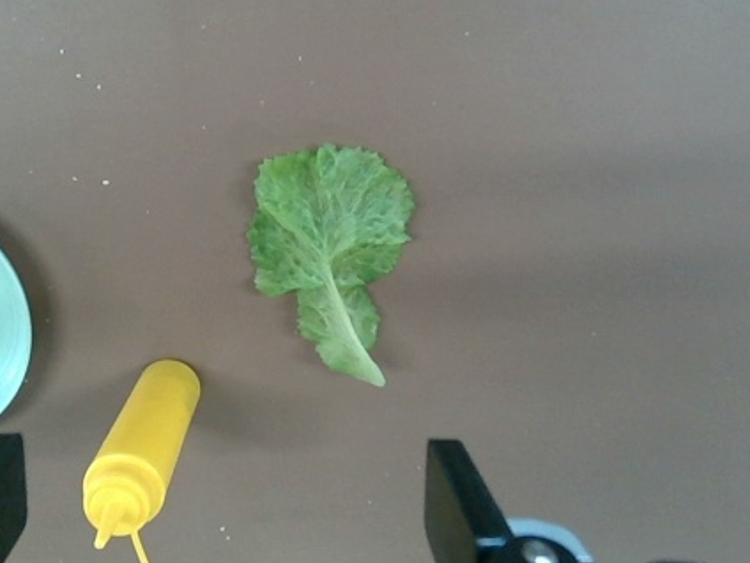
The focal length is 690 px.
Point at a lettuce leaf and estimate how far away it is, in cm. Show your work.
Position in the image: (333, 206)
Opposite edges: (310, 340), (343, 148)
Size in pixels = sqrt((343 - 310)**2 + (340 - 148)**2) = 195 px
Real size ~ 13.8 cm
Distance = focal length * real size / size in pixels = 690 * 13.8 / 195 = 48.8 cm
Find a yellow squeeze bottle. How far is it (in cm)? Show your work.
Position in the image: (128, 475)
Opposite edges: (84, 476), (166, 485)
Size in pixels = sqrt((166 - 84)**2 + (485 - 476)**2) = 82 px
Real size ~ 4.7 cm
Distance = focal length * real size / size in pixels = 690 * 4.7 / 82 = 39.5 cm
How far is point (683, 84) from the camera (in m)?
0.455
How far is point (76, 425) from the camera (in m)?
0.535
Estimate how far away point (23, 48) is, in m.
0.473
